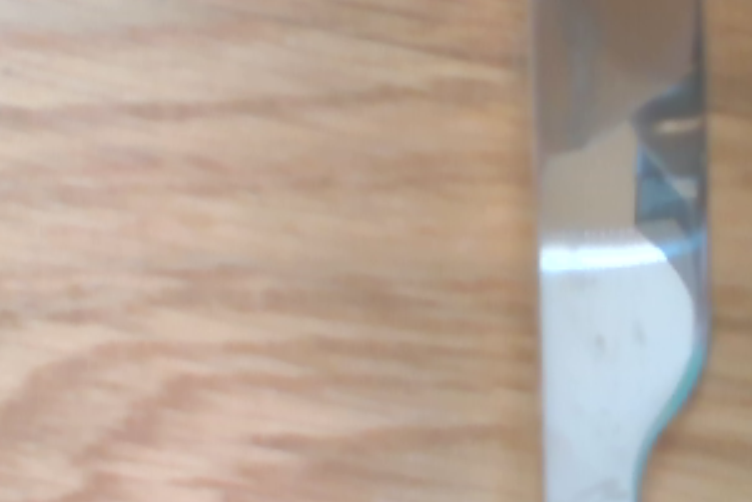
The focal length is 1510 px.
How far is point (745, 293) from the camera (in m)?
0.143
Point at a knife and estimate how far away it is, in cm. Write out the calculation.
Pixel: (615, 13)
Edges: (541, 264), (706, 264)
Size in pixels = 706 - 541 = 165 px
True size ~ 1.5 cm
Distance from the camera = focal length * true size / size in pixels = 1510 * 1.5 / 165 = 13.7 cm
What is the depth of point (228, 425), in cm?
14.2
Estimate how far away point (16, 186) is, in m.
0.141
